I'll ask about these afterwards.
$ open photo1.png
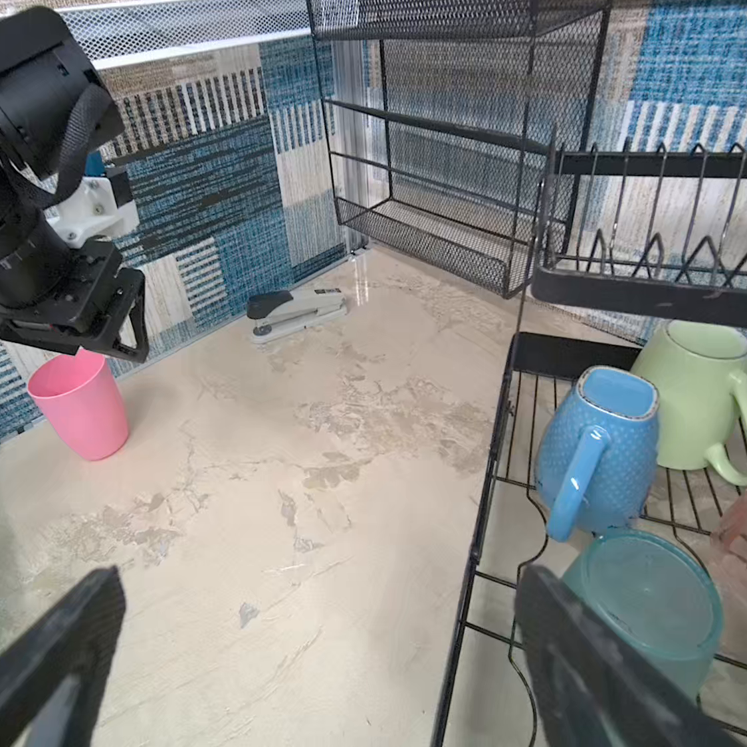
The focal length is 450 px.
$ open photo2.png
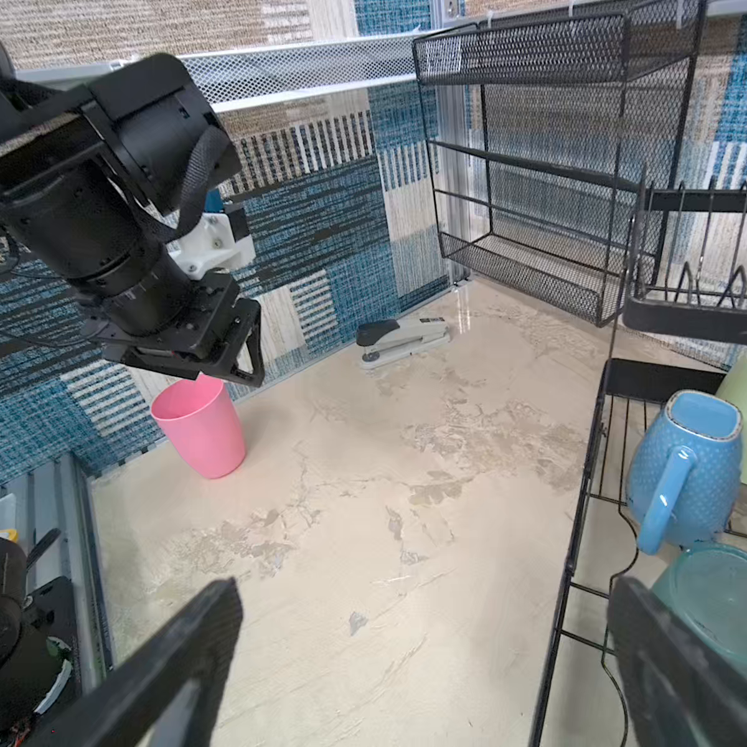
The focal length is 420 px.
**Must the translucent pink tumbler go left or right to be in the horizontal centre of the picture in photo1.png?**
right

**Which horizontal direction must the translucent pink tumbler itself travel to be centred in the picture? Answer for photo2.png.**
right

